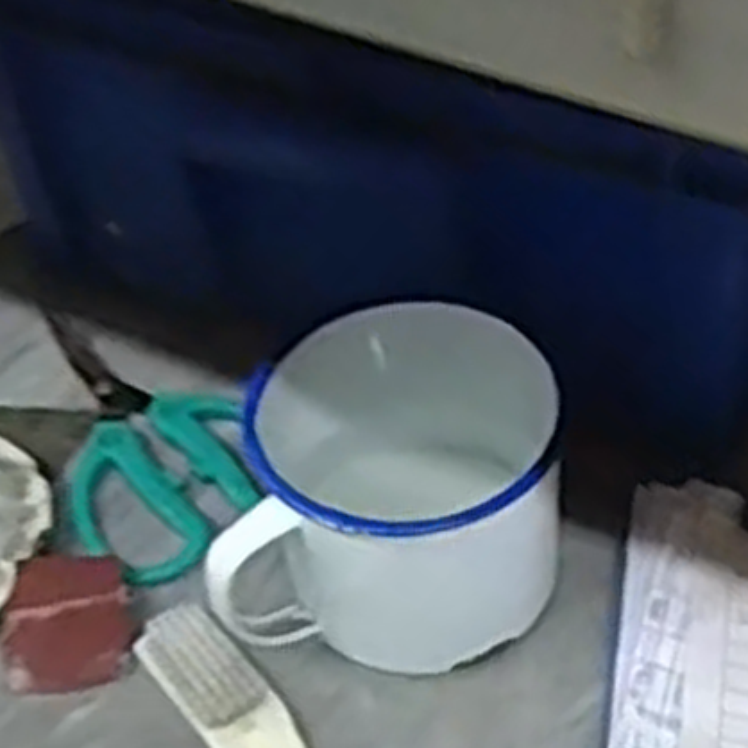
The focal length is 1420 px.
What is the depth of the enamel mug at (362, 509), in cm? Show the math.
Edge pixels: (394, 300), (394, 673)
True span ≈ 13.3 cm
Apparent span = 673 - 300 = 373 px
Depth = focal length * true span / apparent span = 1420 * 13.3 / 373 = 50.6 cm
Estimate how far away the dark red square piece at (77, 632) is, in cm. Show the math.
Edge pixels: (68, 555), (68, 692)
True span ≈ 5.0 cm
Apparent span = 692 - 555 = 137 px
Depth = focal length * true span / apparent span = 1420 * 5.0 / 137 = 51.8 cm
